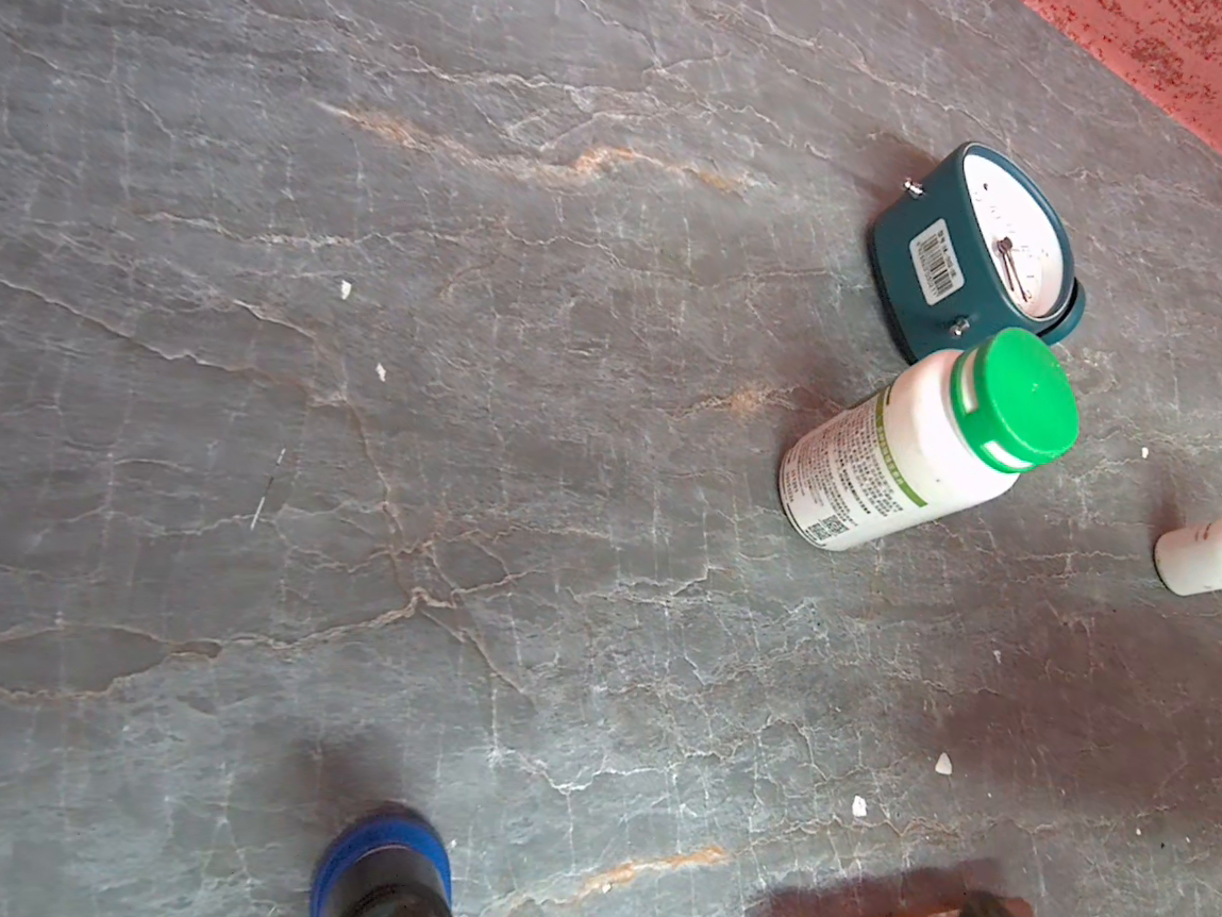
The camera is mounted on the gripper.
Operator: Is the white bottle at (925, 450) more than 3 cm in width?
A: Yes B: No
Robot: A
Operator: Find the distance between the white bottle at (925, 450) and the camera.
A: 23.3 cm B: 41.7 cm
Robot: A
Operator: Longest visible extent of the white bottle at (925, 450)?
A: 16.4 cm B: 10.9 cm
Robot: B
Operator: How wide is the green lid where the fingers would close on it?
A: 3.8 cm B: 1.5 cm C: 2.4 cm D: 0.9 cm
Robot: A
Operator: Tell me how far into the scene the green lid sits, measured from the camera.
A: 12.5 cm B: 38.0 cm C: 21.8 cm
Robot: C
